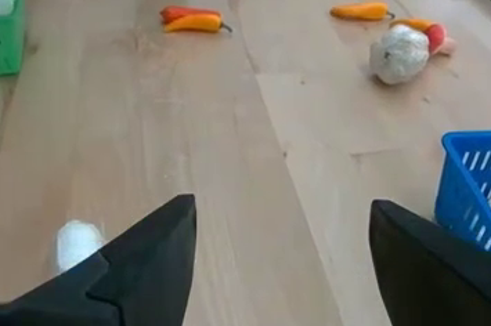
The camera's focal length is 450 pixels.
1. Rotating the image by a full turn, which half holds the garlic bulb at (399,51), right or left?
Options: right | left
right
2. Turned upside down by a half turn, would the image show the garlic bulb in its left half?
Options: no | yes
yes
